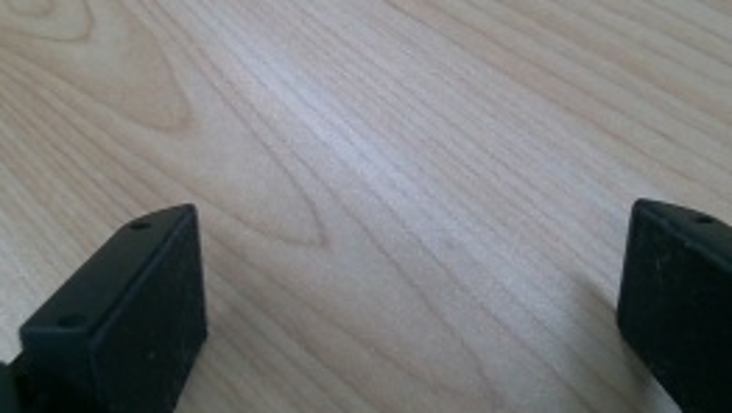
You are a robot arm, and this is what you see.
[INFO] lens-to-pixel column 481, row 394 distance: 10.1 centimeters.
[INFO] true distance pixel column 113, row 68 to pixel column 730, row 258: 12.4 centimeters.
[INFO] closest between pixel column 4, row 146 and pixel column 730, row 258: Pixel column 730, row 258.
